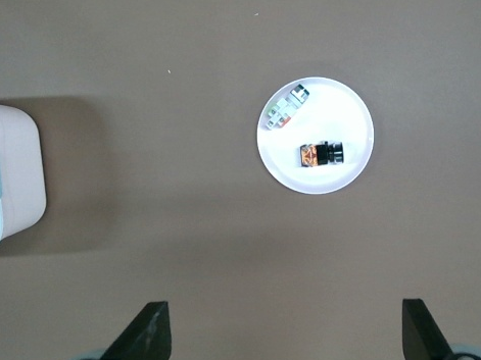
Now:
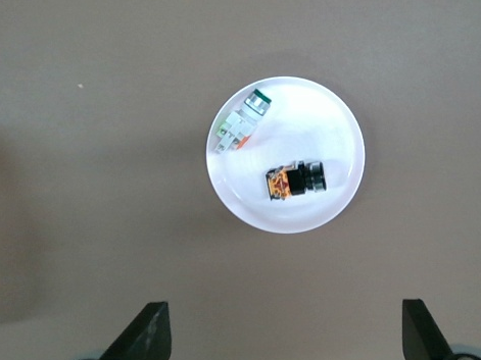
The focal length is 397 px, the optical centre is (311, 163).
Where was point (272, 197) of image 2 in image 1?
[303, 164]
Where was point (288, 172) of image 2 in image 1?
[317, 146]
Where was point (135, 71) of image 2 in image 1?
[211, 64]
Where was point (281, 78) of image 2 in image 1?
[317, 78]
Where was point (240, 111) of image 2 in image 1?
[287, 98]
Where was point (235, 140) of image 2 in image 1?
[281, 118]
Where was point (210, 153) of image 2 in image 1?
[261, 128]
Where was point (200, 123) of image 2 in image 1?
[255, 107]
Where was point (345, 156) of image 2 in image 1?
[359, 141]
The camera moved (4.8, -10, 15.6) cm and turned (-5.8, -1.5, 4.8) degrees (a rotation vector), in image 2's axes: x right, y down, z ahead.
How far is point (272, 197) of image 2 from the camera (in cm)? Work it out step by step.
Same point in image 1: (303, 164)
Lens distortion: small
Corrected for the turn = (303, 164) rotated by (5.8, 1.5, -4.8) degrees = (312, 124)
Disparity in y = 124 - 197 = -73 px
Pixels from centre = 124 - 163 = -39 px
Depth = (focal length * move down - pixels from centre * move ahead) / disparity = (397 * (-10) - (-39) * 15.6) / (-73) = (-3970 - (-608.4)) / (-73) = -3361.6 / (-73) = 46.0 cm
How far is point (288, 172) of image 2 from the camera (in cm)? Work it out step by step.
Same point in image 1: (317, 146)
Lens distortion: small
Corrected for the turn = (317, 146) rotated by (5.8, 1.5, -4.8) degrees = (324, 105)
Disparity in y = 105 - 172 = -67 px
Pixels from centre = 105 - 163 = -58 px
Depth = (focal length * move down - pixels from centre * move ahead) / disparity = (397 * (-10) - (-58) * 15.6) / (-67) = (-3970 - (-904.8)) / (-67) = -3065.2 / (-67) = 45.7 cm
